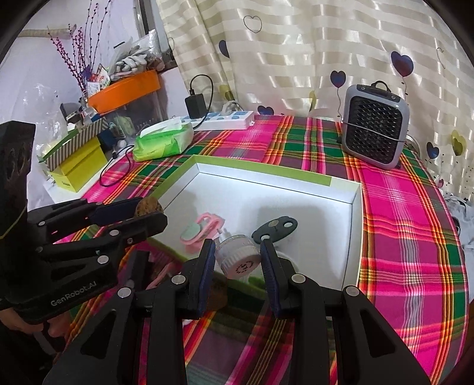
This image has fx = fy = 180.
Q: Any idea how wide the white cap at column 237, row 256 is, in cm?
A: 2.5 centimetres
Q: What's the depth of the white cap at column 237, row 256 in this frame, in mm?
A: 106 millimetres
